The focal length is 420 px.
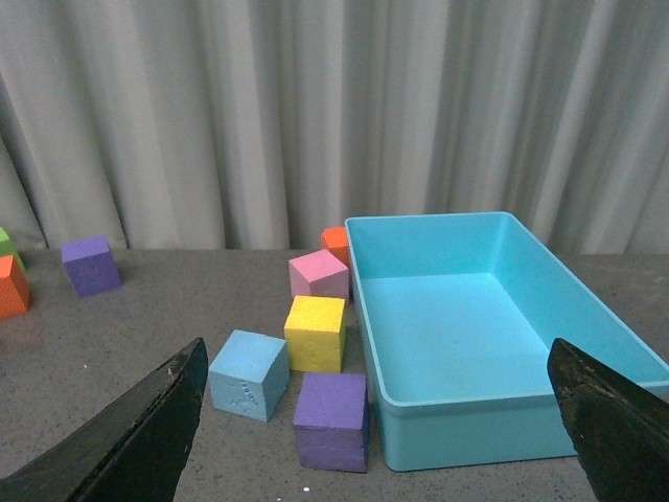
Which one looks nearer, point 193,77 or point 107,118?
point 193,77

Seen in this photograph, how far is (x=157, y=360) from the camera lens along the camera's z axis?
49.1cm

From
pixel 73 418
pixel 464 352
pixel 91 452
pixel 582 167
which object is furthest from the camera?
pixel 582 167

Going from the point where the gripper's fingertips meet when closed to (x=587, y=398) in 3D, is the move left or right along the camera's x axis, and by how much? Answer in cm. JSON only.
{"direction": "right", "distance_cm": 4.4}

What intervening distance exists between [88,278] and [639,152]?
2.743 feet

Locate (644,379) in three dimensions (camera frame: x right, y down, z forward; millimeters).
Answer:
(267, 106, 356)

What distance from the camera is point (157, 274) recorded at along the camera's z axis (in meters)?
0.654

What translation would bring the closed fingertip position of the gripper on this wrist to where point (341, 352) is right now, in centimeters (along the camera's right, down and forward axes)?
(-0.1, 8.6, 36.9)

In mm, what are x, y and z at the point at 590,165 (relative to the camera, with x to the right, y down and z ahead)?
(423, -150, 685)

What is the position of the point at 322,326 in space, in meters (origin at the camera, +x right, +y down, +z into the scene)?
(-0.013, 0.075, 0.440)

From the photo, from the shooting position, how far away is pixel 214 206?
697 mm

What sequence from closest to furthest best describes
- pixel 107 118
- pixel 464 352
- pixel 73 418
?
pixel 73 418
pixel 464 352
pixel 107 118

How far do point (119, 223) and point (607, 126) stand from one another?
2.692ft

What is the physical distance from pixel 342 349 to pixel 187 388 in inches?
15.80

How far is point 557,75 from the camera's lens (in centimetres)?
61.9

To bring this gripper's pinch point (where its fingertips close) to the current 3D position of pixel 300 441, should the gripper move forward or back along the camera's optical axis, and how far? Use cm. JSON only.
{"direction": "forward", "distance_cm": 25.3}

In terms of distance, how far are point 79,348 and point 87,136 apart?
326mm

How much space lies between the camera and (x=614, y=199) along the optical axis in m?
0.673

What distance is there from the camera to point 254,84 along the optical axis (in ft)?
1.928

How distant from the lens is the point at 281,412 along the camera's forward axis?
1.393 ft

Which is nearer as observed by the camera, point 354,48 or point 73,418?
point 73,418

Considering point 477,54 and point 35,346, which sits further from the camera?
point 477,54

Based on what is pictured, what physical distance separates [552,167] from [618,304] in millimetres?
230

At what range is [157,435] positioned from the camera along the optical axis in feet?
0.257

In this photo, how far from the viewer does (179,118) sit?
60.6 cm

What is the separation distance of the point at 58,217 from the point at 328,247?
1.492 ft

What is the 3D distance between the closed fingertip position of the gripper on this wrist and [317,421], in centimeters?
26.9
